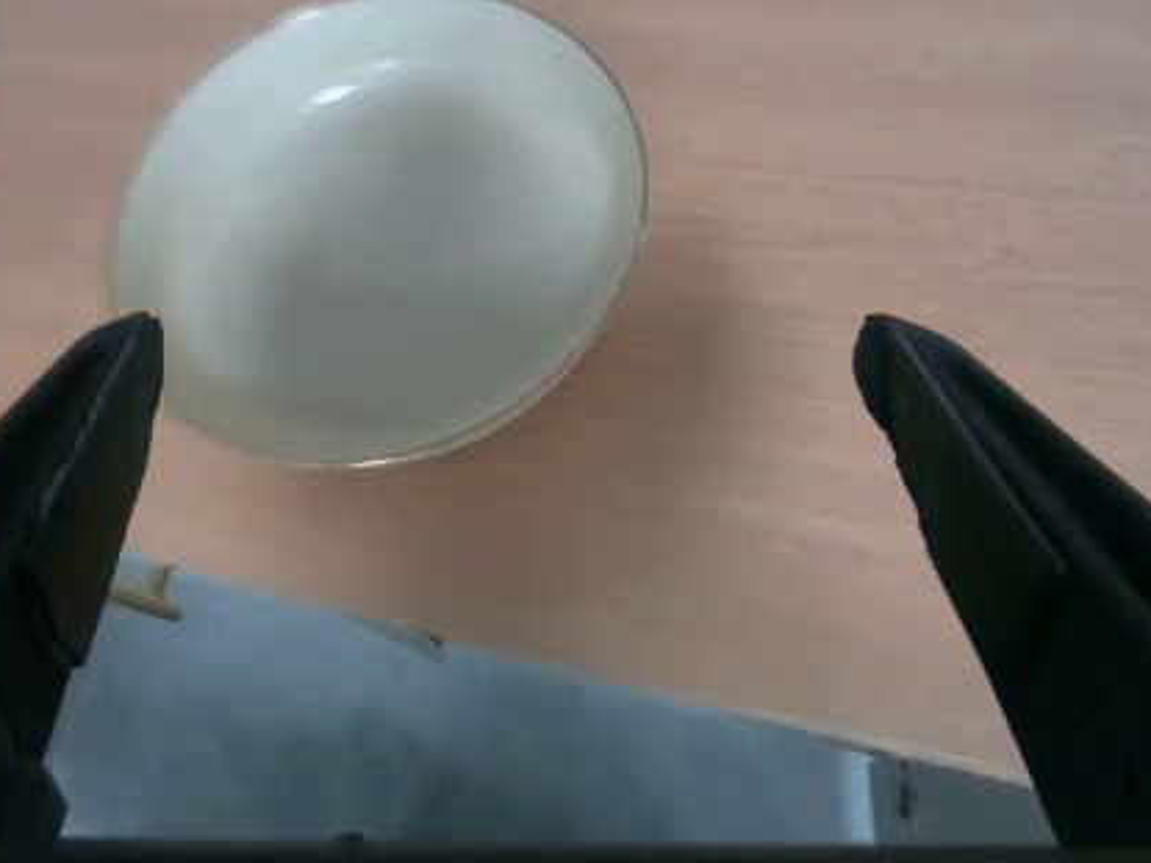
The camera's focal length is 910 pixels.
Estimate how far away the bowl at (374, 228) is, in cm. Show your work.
True size ≈ 13.4 cm
Endpoints: (120, 228), (644, 228)
Size in the image = 644 − 120 = 524 px
Depth = focal length × true size ÷ size in the image = 910 × 13.4 ÷ 524 = 23.3 cm
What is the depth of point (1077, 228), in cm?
19.9
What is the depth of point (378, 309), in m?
0.216
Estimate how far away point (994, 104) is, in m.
0.218
